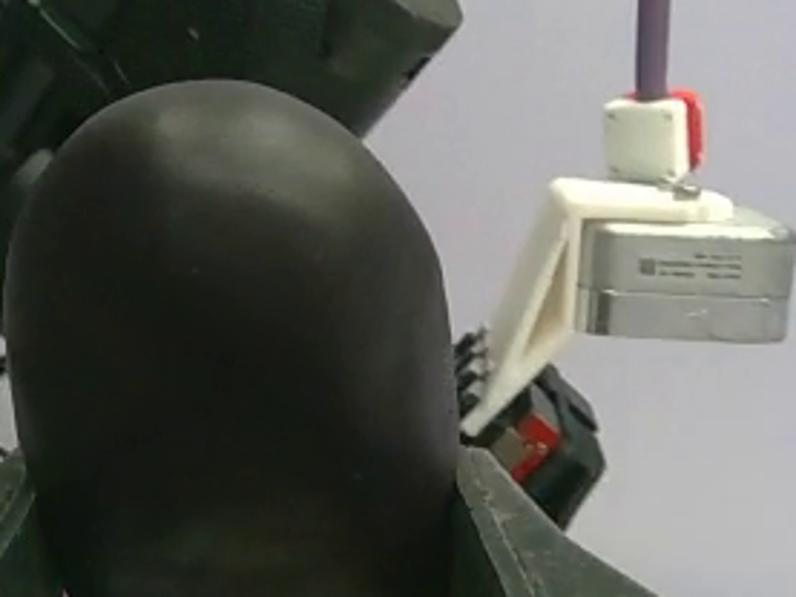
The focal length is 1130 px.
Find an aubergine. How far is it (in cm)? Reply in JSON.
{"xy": [225, 351], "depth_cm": 10.1}
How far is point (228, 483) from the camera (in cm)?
10.8
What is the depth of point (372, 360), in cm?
10.4
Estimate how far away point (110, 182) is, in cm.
9.8
